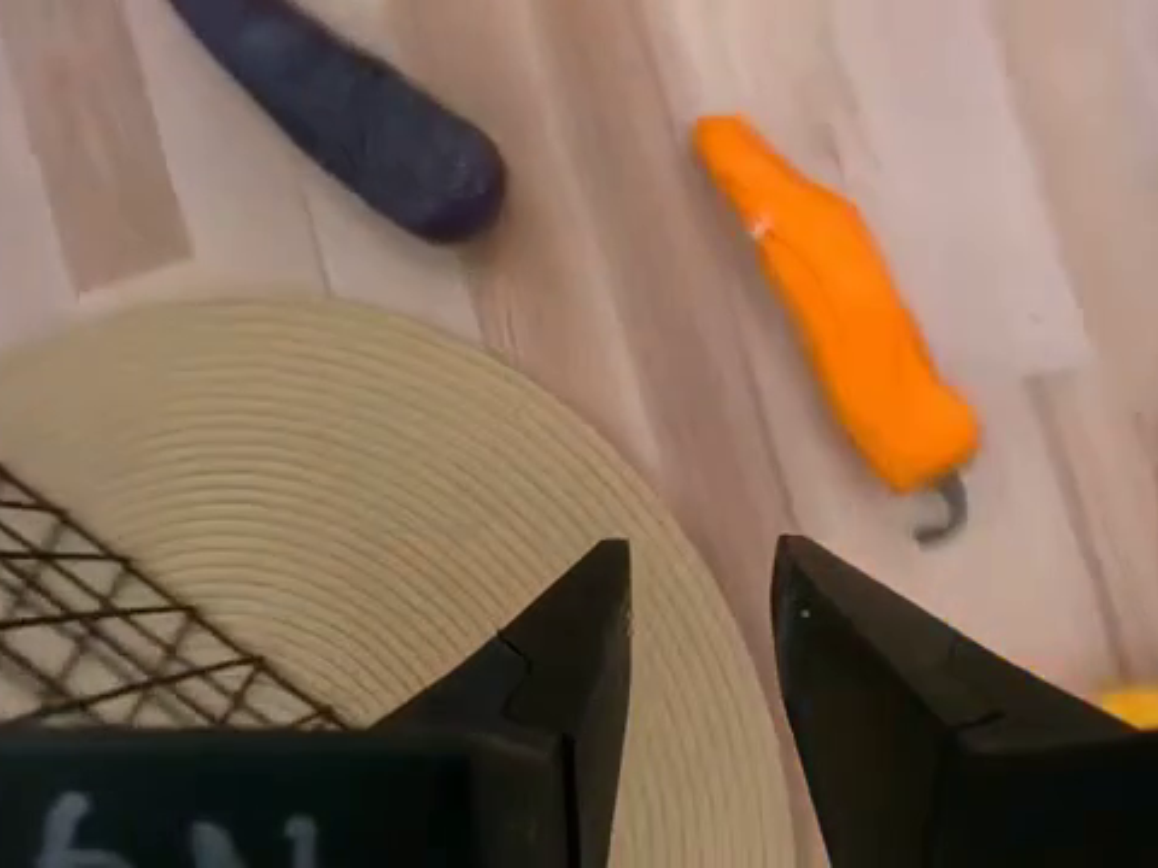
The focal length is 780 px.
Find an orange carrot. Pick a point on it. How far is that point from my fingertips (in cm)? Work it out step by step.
Where the fingertips would meet: at (706, 569), depth ≈ 10.9 cm
Orange carrot: at (843, 307), depth ≈ 21.4 cm
Ahead = object depth - fingertip depth = 21.4 - 10.9 = 10.5 cm
Right of the fingertips ≈ 4.8 cm
Down from the fingertips ≈ -5.4 cm
Total distance = √(ahead² + right² + down²) = √(10.5² + 4.8² + (-5.4)²) = 12.7 cm
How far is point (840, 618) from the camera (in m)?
0.078
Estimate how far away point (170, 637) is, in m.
0.264
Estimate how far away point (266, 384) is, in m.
0.259
